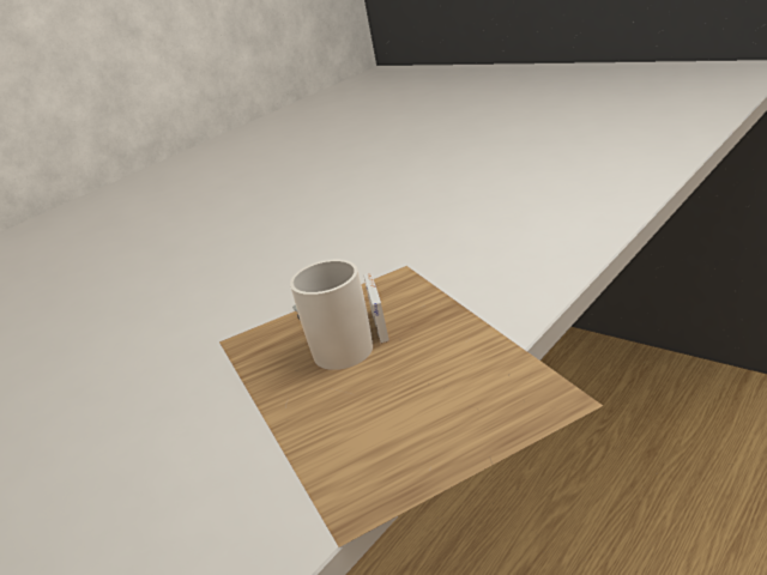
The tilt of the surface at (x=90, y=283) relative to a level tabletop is 0 degrees.
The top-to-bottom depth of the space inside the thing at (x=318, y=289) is 3 inches.
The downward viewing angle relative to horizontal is 29 degrees.
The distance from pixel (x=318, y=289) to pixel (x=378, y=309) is 3 inches.
